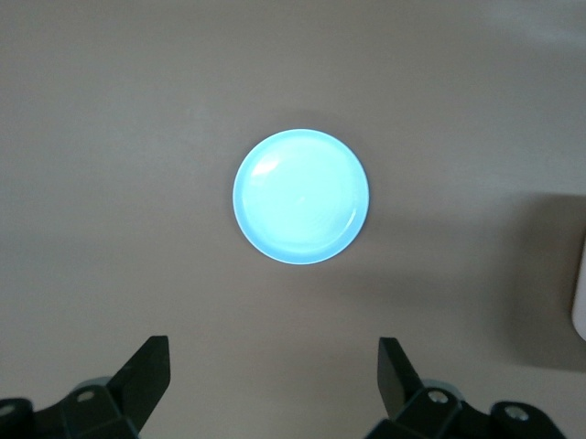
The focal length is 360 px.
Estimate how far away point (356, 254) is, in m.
0.51
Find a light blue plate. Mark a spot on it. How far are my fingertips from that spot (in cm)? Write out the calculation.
Where the fingertips would meet: at (273, 357), depth ≈ 16.4 cm
Light blue plate: at (299, 200), depth ≈ 50.0 cm
Forward = object depth - fingertip depth = 50.0 - 16.4 = 33.6 cm
Right of the fingertips ≈ 1.6 cm
Down from the fingertips ≈ -9.4 cm
Distance = √(forward² + right² + down²) = √(33.6² + 1.6² + (-9.4)²) = 34.9 cm
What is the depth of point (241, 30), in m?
0.48
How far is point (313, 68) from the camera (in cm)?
48.6
